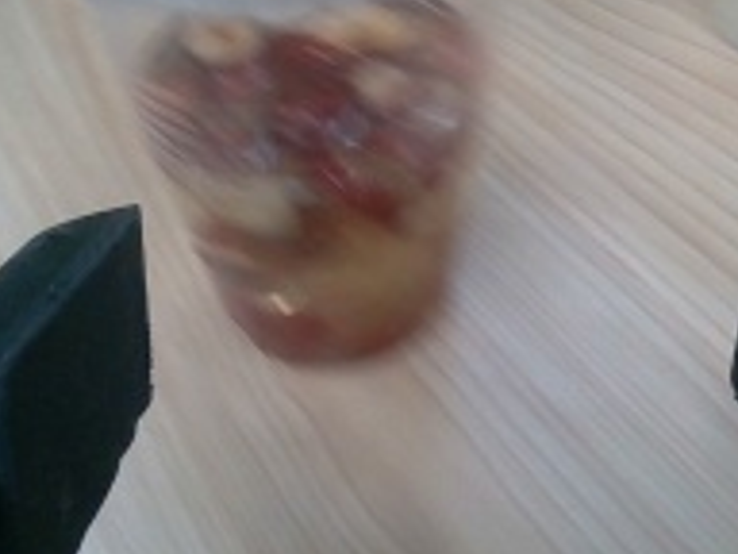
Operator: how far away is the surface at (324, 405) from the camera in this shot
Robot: 16.0 cm
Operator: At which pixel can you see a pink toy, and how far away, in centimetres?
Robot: This photo doesn't show any pink toy.
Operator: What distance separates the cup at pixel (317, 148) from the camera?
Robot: 11.4 cm
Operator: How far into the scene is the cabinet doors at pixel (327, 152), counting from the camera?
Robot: I'd need a view that shows the cabinet doors, and this one doesn't.
